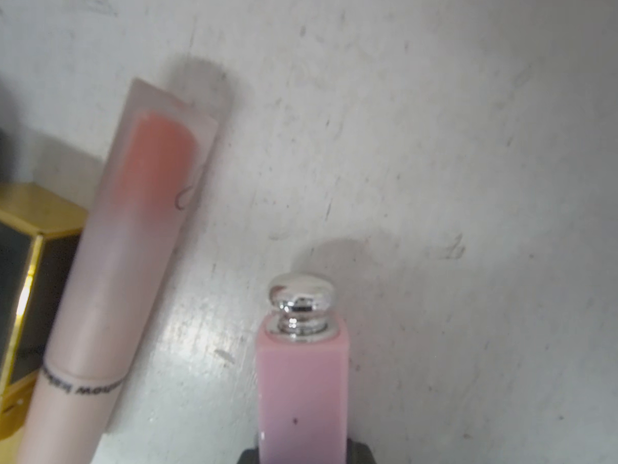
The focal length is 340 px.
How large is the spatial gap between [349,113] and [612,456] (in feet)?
0.350

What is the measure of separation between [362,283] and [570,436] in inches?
2.62

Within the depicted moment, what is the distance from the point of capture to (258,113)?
79 millimetres

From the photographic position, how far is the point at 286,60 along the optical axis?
7.8 cm

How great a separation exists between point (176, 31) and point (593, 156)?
95 millimetres

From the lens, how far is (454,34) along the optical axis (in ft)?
0.258

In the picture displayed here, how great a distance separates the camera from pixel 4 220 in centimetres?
6.5

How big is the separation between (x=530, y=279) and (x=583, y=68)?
1.70 inches

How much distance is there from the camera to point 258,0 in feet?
0.249

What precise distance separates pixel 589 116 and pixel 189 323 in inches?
4.02

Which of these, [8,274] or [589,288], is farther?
[589,288]

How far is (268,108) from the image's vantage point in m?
0.079

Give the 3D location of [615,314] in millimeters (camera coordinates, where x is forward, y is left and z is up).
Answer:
(88, -73, -19)

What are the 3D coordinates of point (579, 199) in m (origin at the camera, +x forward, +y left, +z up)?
(0.084, -0.060, 0.006)

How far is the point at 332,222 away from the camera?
0.272 feet

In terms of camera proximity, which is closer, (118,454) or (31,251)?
(31,251)

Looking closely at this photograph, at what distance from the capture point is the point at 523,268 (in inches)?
3.38

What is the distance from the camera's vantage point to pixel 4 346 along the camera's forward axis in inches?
2.65

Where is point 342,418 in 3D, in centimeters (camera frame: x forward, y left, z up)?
(6.7, -0.7, -3.5)

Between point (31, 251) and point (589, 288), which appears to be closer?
point (31, 251)

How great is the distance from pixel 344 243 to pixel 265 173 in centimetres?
2.4
